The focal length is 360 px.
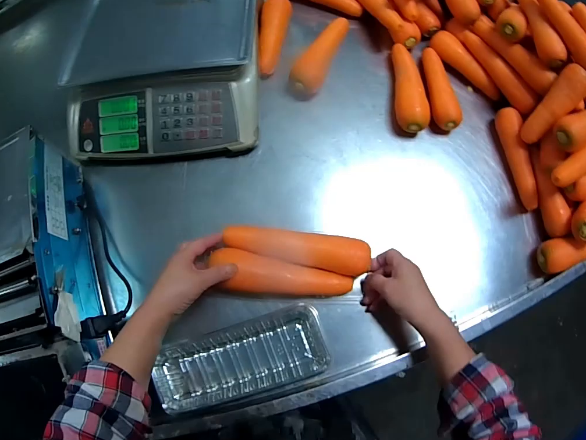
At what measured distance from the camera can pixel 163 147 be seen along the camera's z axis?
1.734 feet

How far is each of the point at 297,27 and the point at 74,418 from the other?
72.0 cm

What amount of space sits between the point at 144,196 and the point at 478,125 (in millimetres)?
597

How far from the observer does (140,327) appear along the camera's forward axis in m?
0.36

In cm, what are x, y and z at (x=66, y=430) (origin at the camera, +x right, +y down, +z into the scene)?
(-21.1, 19.4, 24.0)

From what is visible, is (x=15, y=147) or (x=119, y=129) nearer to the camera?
(x=15, y=147)

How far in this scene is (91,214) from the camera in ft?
1.71

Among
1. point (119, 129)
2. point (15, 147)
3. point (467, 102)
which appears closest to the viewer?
point (15, 147)

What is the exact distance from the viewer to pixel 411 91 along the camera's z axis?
0.54 meters

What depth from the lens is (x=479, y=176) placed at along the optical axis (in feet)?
1.81

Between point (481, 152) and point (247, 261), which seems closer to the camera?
point (247, 261)

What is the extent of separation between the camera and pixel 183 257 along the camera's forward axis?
0.43m

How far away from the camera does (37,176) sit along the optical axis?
1.278 feet

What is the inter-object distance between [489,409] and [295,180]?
41.1 cm

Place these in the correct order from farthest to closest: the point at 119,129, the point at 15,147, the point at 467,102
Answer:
the point at 467,102
the point at 119,129
the point at 15,147

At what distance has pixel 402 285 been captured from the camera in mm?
428

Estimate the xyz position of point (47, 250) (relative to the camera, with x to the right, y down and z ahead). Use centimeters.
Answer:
(-30.9, 3.9, 37.2)

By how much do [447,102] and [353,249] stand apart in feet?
0.99

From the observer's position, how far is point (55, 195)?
1.398ft

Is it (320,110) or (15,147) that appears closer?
(15,147)

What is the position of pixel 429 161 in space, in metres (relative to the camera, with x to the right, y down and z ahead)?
(0.222, -0.095, 0.552)

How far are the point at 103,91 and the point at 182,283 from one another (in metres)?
0.34

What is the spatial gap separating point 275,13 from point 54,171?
0.45 m
